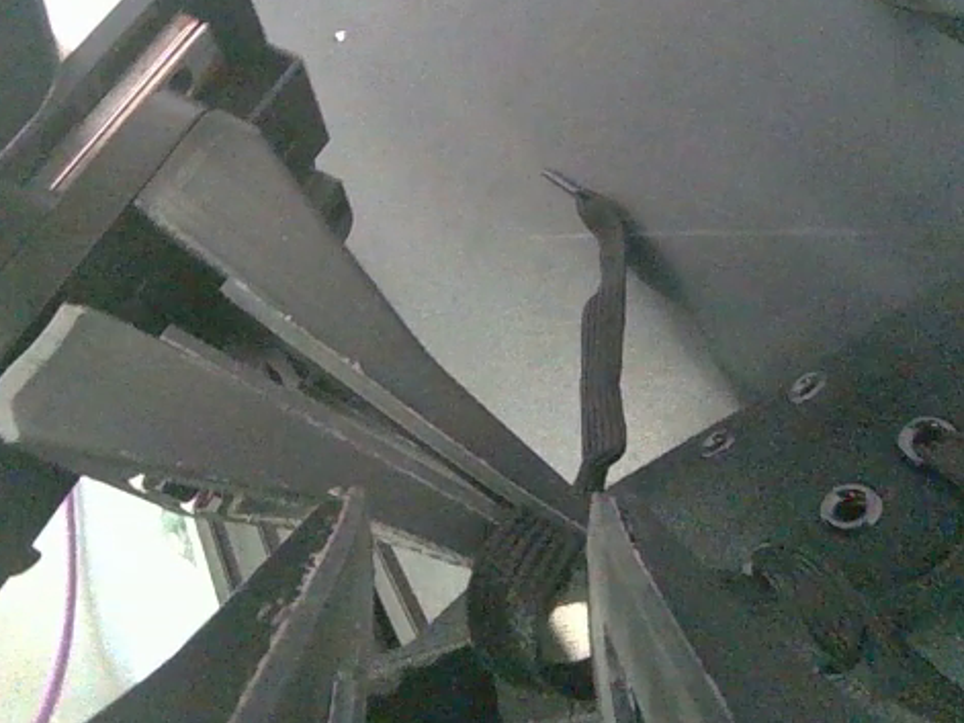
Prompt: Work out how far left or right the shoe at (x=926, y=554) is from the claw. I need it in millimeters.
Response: right 67

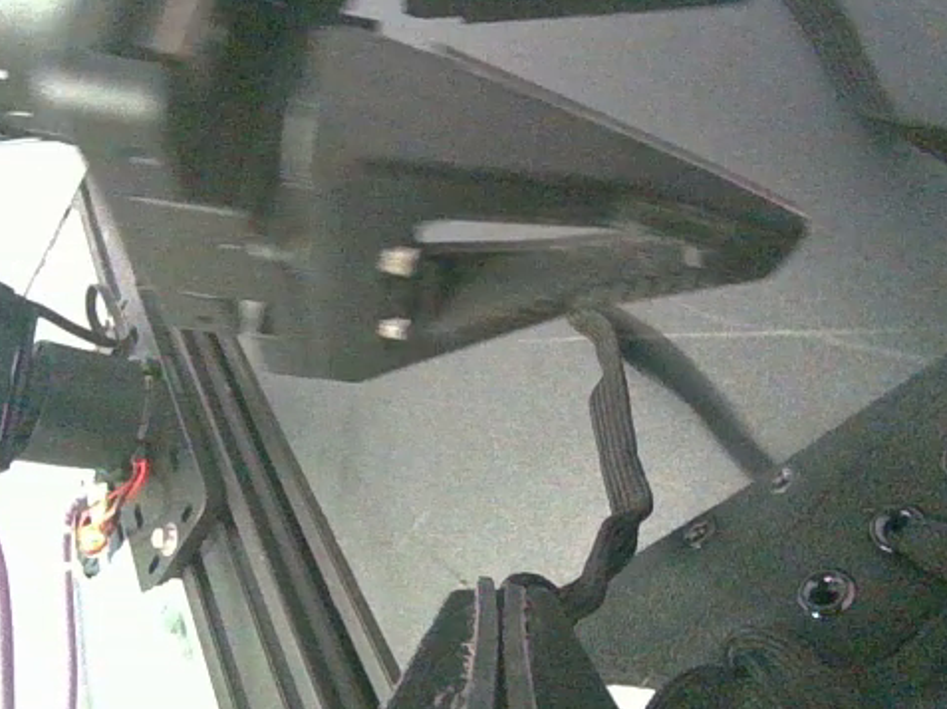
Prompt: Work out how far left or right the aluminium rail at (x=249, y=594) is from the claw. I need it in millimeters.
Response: left 105

